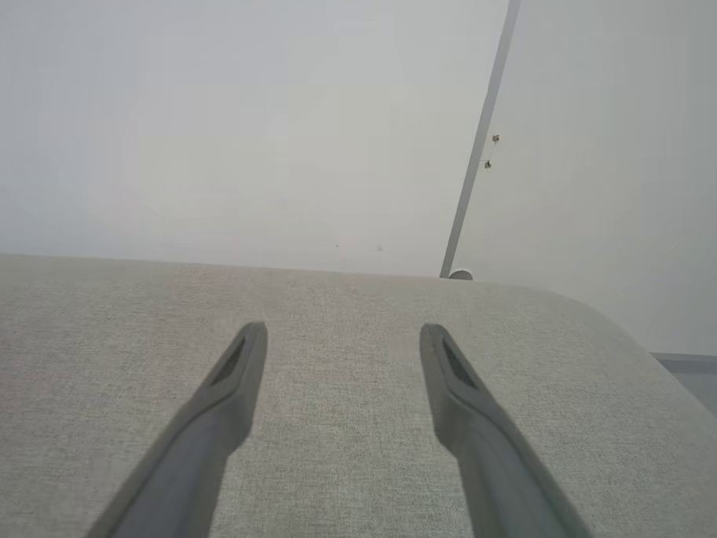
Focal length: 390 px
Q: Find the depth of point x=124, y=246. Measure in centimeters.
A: 52.3
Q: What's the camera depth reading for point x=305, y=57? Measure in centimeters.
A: 43.2
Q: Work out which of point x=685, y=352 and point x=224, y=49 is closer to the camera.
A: point x=224, y=49
